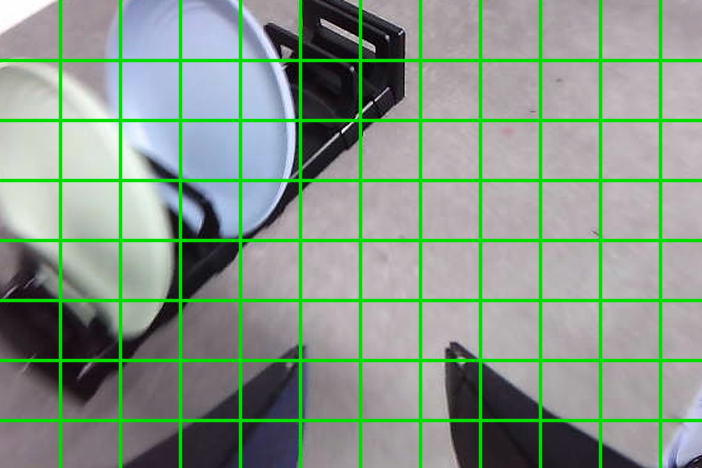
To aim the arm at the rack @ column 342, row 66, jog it 3.0cm left and 4.6cm up.
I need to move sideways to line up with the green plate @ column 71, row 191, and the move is 22.2cm left.
